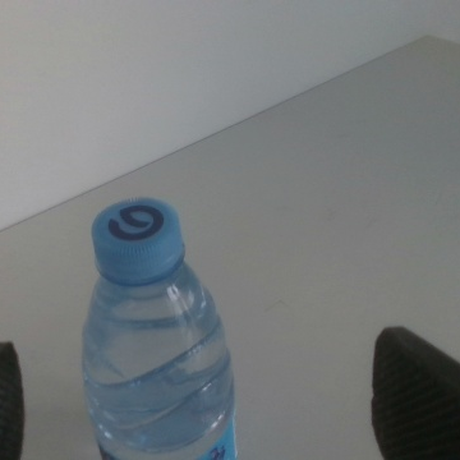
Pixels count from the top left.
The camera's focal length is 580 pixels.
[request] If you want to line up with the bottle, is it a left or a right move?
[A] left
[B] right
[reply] A
